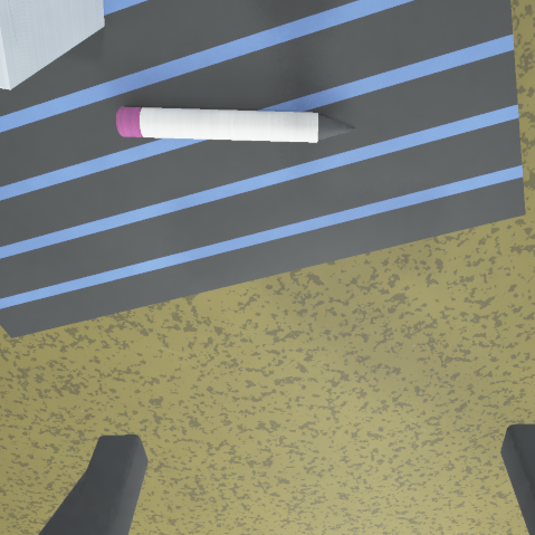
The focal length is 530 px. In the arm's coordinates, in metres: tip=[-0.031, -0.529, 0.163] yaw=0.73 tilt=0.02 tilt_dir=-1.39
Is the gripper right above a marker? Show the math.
Marker: pixel (227, 124)
Where the gripper would land: (315, 138)
Offset right in the image ≈ -0.040 m
Offset up in the image ≈ 0.013 m
Image right, in the arm's axes = (cos(yaw), sin(yaw)) = (cos(0.73), sin(0.73)) = (0.745, 0.667)
Image up, in the arm's axes = (-sin(yaw), cos(yaw)) = (-0.667, 0.745)
Move = offset right × image right + offset up × image up = -0.040 × (0.745, 0.667) + 0.013 × (-0.667, 0.745) = (-0.038, -0.017) m
Goal = tip + move = (-0.031, -0.529) + (-0.038, -0.017) = (-0.069, -0.546) m
Distance to move = √((-0.038)² + (-0.017)²) = 0.042 m
Lined up (within 0.02 m)? 0.042 ≥ 0.02, so no
